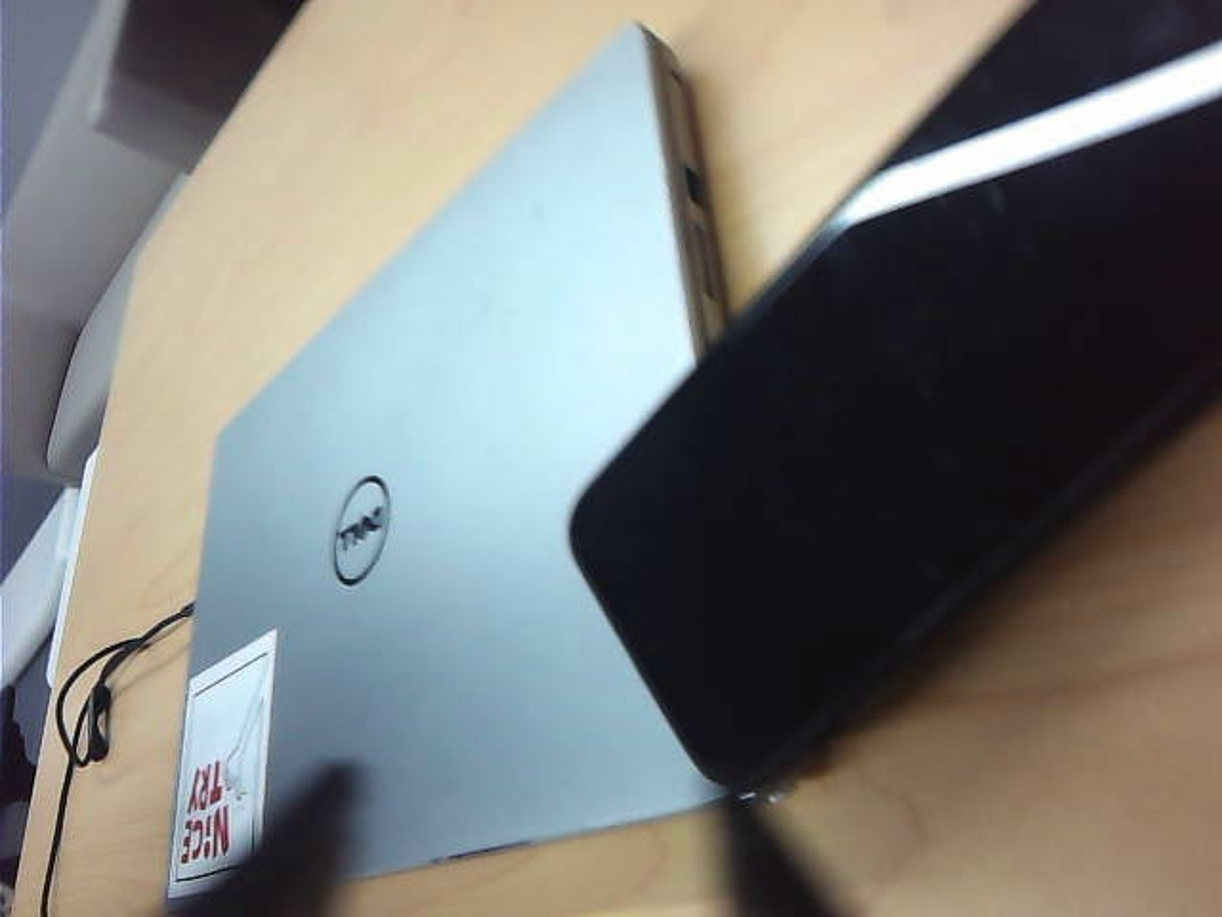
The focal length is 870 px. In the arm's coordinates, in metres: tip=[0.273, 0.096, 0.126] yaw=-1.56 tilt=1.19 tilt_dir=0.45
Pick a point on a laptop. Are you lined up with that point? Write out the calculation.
Laptop: at (405, 472)
Going straight down, the gripper lands at: (968, 837)
Offset right in the image: about -0.173 m
Offset up in the image: about 0.117 m
Image right, in the arm's axes = (cos(yaw), sin(yaw)) = (cos(-1.56), sin(-1.56)) = (0.011, -1.000)
Image up, in the arm's axes = (-sin(yaw), cos(yaw)) = (1.000, 0.011)
Move = offset right * image right + offset up * image up = -0.173 * (0.011, -1.000) + 0.117 * (1.000, 0.011) = (0.115, 0.174) m
Target = tip + move = (0.273, 0.096) + (0.115, 0.174) = (0.388, 0.270) m
Length of the move = sqrt(0.115^2 + 0.174^2) = 0.209 m
Lined up (within 0.02 m)? 0.209 >= 0.02, so no
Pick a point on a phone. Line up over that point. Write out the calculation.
Phone: at (999, 325)
Going straight down, the gripper lands at: (968, 837)
Offset right in the image: about 0.029 m
Offset up in the image: about 0.086 m
Image right, in the arm's axes = (cos(yaw), sin(yaw)) = (cos(-1.56), sin(-1.56)) = (0.011, -1.000)
Image up, in the arm's axes = (-sin(yaw), cos(yaw)) = (1.000, 0.011)
Move = offset right * image right + offset up * image up = 0.029 * (0.011, -1.000) + 0.086 * (1.000, 0.011) = (0.086, -0.028) m
Target = tip + move = (0.273, 0.096) + (0.086, -0.028) = (0.359, 0.068) m
Length of the move = sqrt(0.086^2 + (-0.028)^2) = 0.090 m
Lined up before moving (within 0.02 m)? 0.090 >= 0.02, so no
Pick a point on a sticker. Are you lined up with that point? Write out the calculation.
Sticker: at (226, 725)
Going straight down, the gripper lands at: (968, 837)
Offset right in the image: about -0.305 m
Offset up in the image: about 0.045 m
Image right, in the arm's axes = (cos(yaw), sin(yaw)) = (cos(-1.56), sin(-1.56)) = (0.011, -1.000)
Image up, in the arm's axes = (-sin(yaw), cos(yaw)) = (1.000, 0.011)
Move = offset right * image right + offset up * image up = -0.305 * (0.011, -1.000) + 0.045 * (1.000, 0.011) = (0.042, 0.305) m
Target = tip + move = (0.273, 0.096) + (0.042, 0.305) = (0.315, 0.401) m
Length of the move = sqrt(0.042^2 + 0.305^2) = 0.308 m
Lined up (within 0.02 m)? 0.308 >= 0.02, so no
